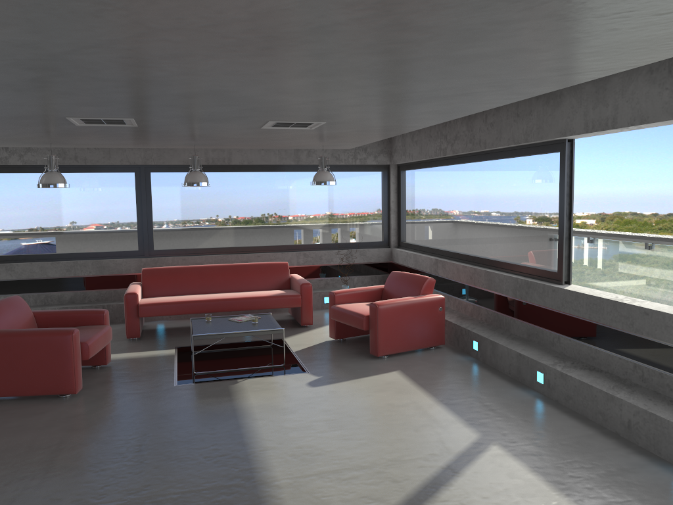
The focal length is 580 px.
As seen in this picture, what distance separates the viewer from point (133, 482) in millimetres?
3964

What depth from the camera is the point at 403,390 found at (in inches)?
227

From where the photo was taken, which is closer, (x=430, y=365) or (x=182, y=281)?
(x=430, y=365)

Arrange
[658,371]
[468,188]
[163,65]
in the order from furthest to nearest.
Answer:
[468,188] > [658,371] > [163,65]

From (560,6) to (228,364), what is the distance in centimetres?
544

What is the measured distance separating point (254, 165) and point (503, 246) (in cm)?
453

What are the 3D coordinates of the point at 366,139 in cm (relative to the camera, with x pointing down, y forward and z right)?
(-147, 758, 39)

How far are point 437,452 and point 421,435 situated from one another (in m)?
0.31

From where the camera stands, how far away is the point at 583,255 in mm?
9176

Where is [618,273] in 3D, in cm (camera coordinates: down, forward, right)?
(30, 846, 410)

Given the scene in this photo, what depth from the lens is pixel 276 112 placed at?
498 centimetres

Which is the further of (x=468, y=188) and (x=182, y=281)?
(x=182, y=281)

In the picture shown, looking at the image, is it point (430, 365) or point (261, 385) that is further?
point (430, 365)

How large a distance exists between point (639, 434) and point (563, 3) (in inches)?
138

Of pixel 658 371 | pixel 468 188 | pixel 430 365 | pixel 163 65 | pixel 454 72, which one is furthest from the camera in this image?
pixel 468 188

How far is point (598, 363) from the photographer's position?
538cm

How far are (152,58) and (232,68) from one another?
0.45 meters

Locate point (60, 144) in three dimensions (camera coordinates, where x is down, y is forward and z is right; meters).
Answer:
(-1.41, 7.66, -3.63)

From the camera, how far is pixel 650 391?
4.74m

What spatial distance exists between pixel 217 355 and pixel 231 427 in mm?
2336

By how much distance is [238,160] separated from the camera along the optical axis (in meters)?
9.66

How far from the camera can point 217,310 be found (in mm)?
8100

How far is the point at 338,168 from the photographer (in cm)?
1021
